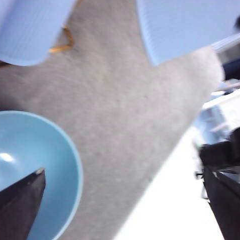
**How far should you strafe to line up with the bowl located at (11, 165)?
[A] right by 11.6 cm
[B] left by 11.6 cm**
[B]

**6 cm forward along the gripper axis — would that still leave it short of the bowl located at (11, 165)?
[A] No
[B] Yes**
[B]

